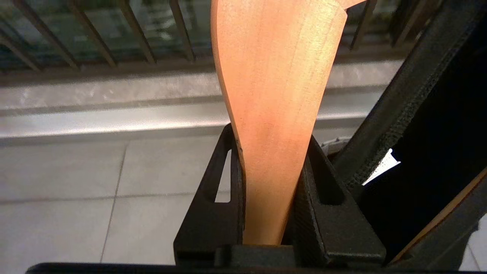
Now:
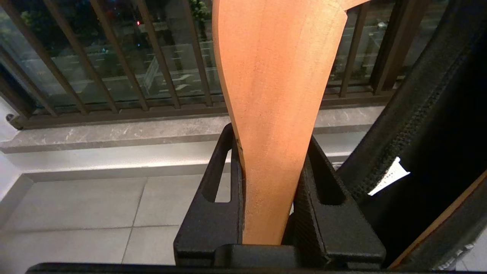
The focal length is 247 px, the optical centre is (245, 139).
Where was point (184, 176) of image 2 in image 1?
[170, 140]
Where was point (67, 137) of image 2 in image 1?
[22, 100]
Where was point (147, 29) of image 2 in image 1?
out of view
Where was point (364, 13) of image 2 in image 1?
out of view
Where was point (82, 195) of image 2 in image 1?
[57, 162]
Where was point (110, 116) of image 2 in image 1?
[71, 74]
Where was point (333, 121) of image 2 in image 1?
[341, 81]
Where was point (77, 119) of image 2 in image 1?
[30, 77]
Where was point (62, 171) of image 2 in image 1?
[29, 136]
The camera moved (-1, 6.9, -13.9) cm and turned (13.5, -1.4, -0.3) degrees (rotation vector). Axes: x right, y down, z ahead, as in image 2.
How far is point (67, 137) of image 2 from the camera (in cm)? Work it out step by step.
Same point in image 1: (22, 100)
Lens distortion: small
Corrected for the turn = (22, 100) rotated by (-13.5, 1.4, 0.3) degrees = (35, 158)
Shift in x = 35 - 67 = -32 px
Pixels from centre = 35 - 245 = -210 px
Depth = (focal length * move right - pixels from centre * move ahead) / shift = (247 * (-1) - (-210) * (-13.9)) / (-32) = (-247 - 2919) / (-32) = -3166 / (-32) = 98.9 cm
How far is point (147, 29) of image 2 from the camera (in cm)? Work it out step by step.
Same point in image 1: out of view, so can't triangulate
Depth ≈ 75.5 cm
